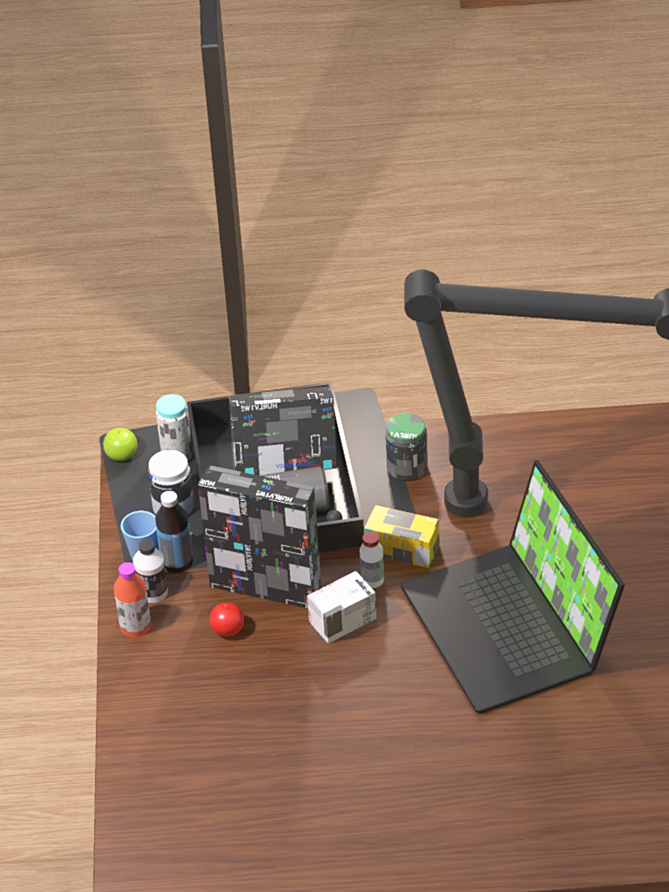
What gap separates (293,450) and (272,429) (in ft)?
0.206

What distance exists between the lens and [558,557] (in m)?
4.593

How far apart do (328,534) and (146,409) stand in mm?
1539

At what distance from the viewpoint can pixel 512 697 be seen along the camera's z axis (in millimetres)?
4492

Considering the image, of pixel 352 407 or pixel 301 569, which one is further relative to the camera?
pixel 352 407

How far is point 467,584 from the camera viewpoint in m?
4.698

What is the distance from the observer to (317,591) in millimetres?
4615

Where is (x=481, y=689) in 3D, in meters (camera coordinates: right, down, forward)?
(0.270, 0.448, 4.509)

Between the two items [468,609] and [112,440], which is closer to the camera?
[468,609]

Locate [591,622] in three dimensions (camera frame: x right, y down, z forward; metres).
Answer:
(0.473, 0.324, 4.508)

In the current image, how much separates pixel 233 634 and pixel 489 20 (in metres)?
3.255

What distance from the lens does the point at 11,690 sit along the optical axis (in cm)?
555.7

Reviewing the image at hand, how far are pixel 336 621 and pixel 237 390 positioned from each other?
170.7cm

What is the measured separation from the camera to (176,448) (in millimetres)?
4937

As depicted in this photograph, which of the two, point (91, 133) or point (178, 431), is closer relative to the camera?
point (178, 431)

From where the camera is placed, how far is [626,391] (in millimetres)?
6175

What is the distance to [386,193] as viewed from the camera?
6.787 metres
